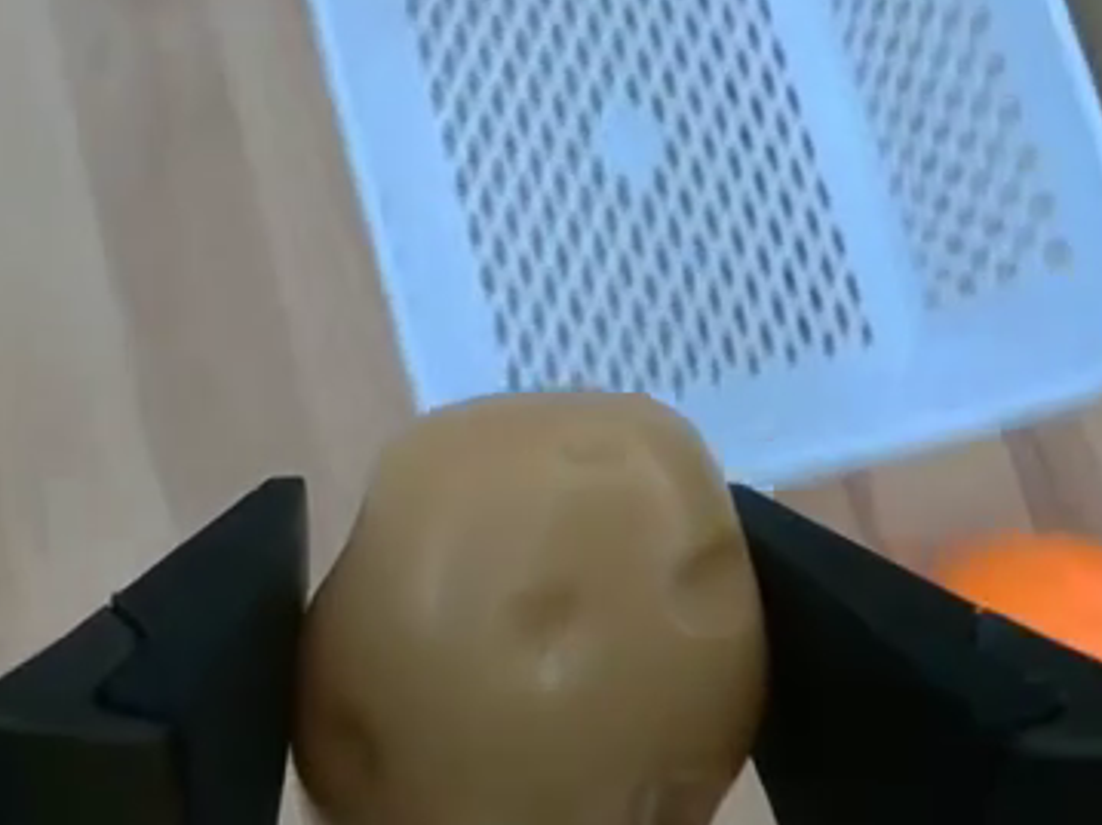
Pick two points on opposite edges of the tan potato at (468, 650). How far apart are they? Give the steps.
Real span ≈ 4.1 cm
Edge pixels: (302, 650), (765, 650)
Span in the image = 765 - 302 = 463 px
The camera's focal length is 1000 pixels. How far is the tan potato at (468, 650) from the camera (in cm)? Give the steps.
Depth = focal length · real span / span in the image = 1000 · 4.1 / 463 = 8.9 cm
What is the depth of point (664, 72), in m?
0.286
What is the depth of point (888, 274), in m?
0.272
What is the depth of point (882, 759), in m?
0.076
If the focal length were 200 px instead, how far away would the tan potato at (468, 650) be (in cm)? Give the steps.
Depth = focal length · real span / span in the image = 200 · 4.1 / 463 = 1.8 cm
